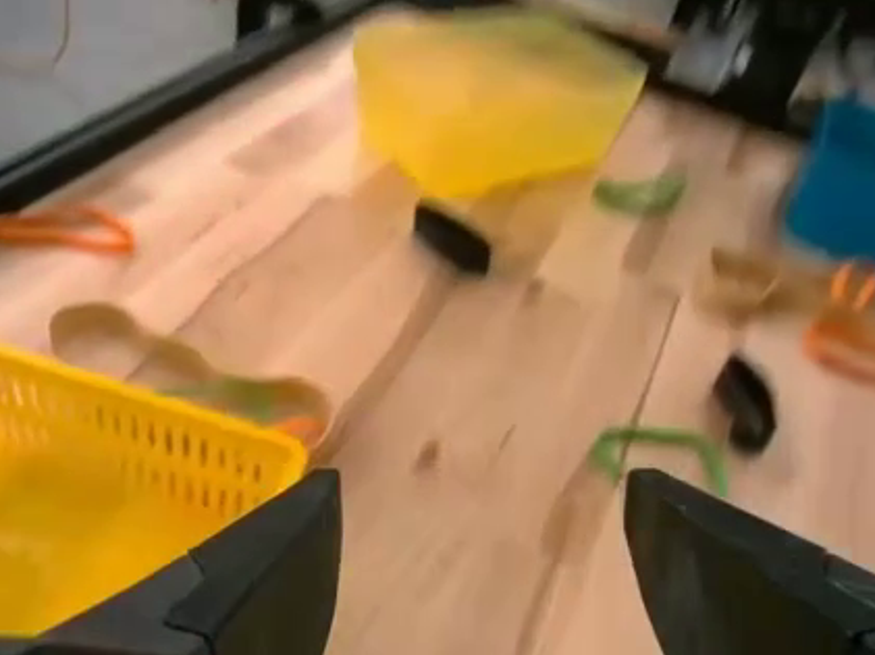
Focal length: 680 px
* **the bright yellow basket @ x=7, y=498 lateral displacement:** 18 cm to the left
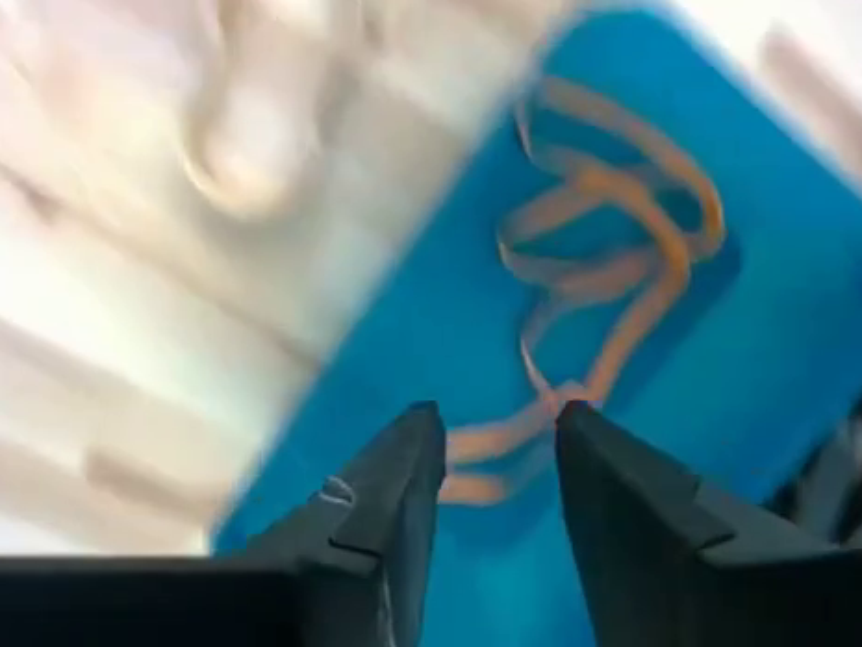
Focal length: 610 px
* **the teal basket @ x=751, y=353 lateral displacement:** 10 cm to the right
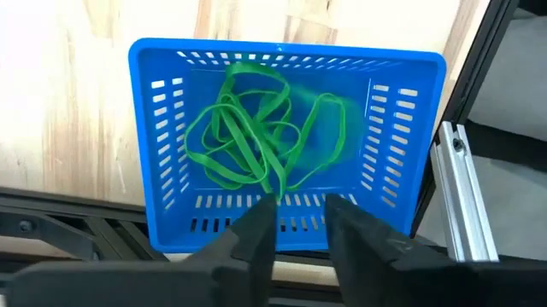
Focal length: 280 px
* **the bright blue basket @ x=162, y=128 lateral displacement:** 7 cm to the left
